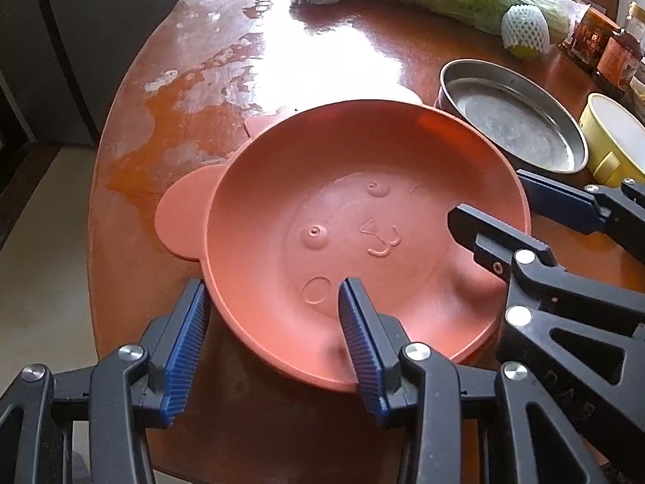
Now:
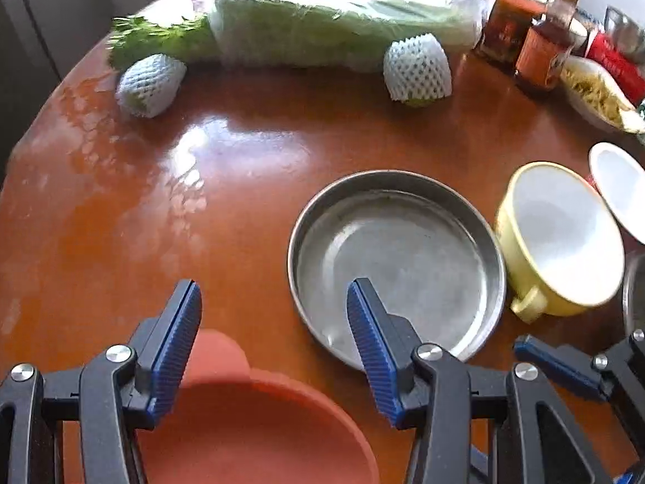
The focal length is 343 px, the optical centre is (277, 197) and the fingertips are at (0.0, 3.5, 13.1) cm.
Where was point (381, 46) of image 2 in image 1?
[501, 12]
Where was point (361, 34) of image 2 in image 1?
out of view
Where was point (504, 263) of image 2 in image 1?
[586, 141]
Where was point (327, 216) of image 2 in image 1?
[461, 82]
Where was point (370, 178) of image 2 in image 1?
[492, 70]
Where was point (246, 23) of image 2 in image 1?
out of view
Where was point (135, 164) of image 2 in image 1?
[303, 26]
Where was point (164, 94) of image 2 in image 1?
out of view
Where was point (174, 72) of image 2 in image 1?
out of view
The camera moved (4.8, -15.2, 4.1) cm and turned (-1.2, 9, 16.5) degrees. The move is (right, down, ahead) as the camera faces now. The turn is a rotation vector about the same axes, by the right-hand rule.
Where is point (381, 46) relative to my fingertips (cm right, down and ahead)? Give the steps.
In image 1: (501, 12)
Lens distortion: too large to triangulate
Depth by eye ≈ 28.8 cm
Right of the camera ≈ 9.7 cm
Down from the camera ≈ -14.2 cm
From the fingertips = (right, down, depth) − fingertips = (9.7, -14.2, 28.8) − (0.0, 3.5, 13.1) = (9.7, -17.7, 15.7) cm
Between the fingers? no
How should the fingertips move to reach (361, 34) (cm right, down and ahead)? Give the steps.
In image 1: out of view, so can't triangulate
Depth by eye ≈ 28.1 cm
Right of the camera ≈ 7.7 cm
Down from the camera ≈ -14.9 cm
From the fingertips = (right, down, depth) − fingertips = (7.7, -14.9, 28.1) − (0.0, 3.5, 13.1) = (7.7, -18.4, 15.0) cm
Between the fingers? no
